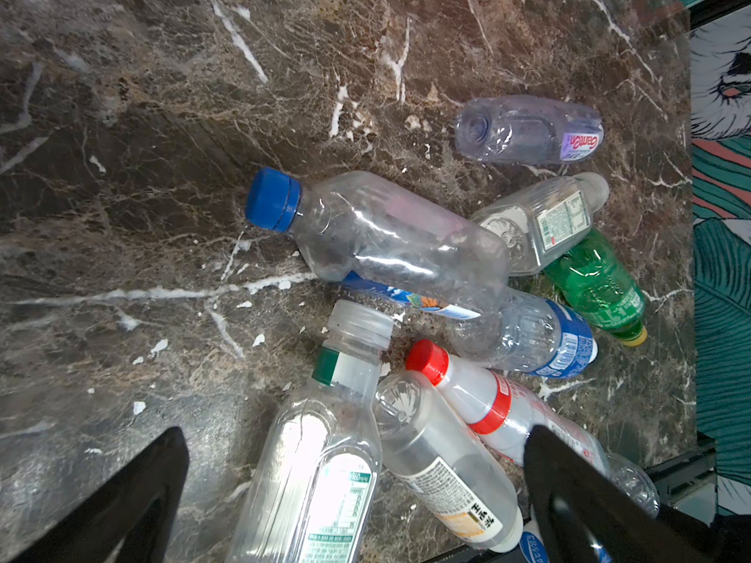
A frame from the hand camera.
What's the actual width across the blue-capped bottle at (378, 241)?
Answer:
Around 6.2 cm.
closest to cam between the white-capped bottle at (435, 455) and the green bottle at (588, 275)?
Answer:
The white-capped bottle.
